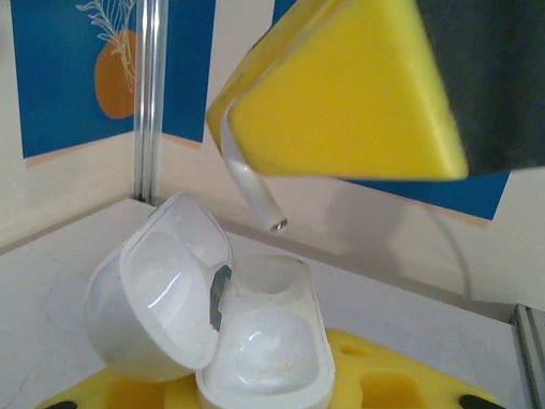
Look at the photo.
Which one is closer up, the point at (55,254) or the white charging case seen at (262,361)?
white charging case seen at (262,361)
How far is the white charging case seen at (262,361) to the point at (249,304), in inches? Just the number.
0.5
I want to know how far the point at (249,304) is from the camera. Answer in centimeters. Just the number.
7.5
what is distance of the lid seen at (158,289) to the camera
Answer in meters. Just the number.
0.062
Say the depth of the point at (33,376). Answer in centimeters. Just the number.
41.9
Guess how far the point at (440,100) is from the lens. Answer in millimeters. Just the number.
62
